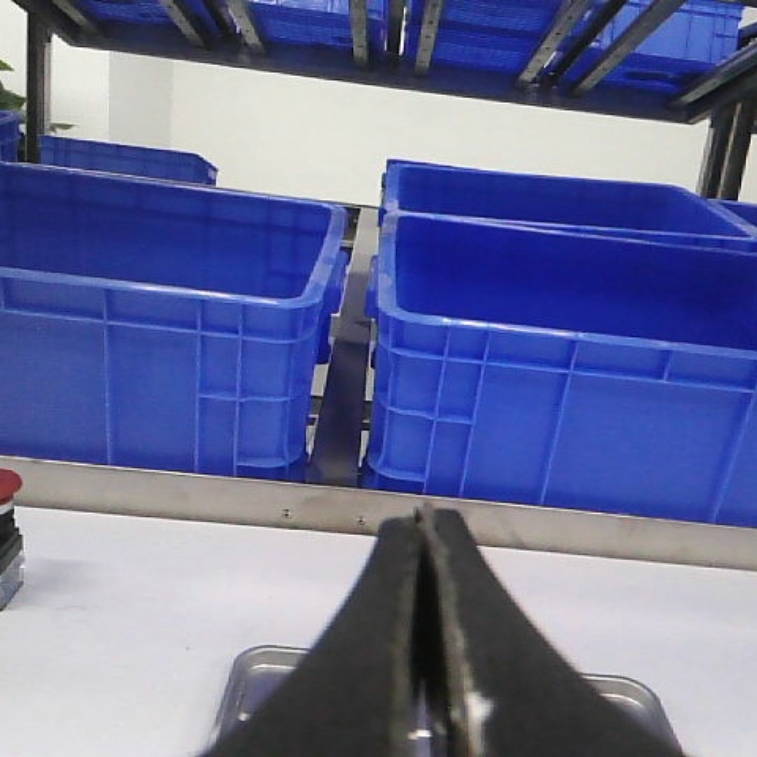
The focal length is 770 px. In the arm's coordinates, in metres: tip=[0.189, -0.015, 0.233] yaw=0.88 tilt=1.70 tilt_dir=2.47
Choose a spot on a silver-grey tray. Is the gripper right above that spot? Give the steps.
Silver-grey tray: pixel (261, 669)
Going straight down, the gripper lands: below the picture
Gap right in the picture: about -0.073 m
Gap up in the picture: about 0.274 m
Picture right, in the arm's axes = (cos(yaw), sin(yaw)) = (cos(0.88), sin(0.88)) = (0.637, 0.771)
Picture up, in the arm's axes = (-sin(yaw), cos(yaw)) = (-0.771, 0.637)
Move = gap right * picture right + gap up * picture up = -0.073 * (0.637, 0.771) + 0.274 * (-0.771, 0.637) = (-0.258, 0.118) m
Target = tip + move = (0.189, -0.015) + (-0.258, 0.118) = (-0.069, 0.103) m
Length of the move = sqrt((-0.258)^2 + 0.118^2) = 0.284 m
Lined up (within 0.02 m)? 0.284 >= 0.02, so no
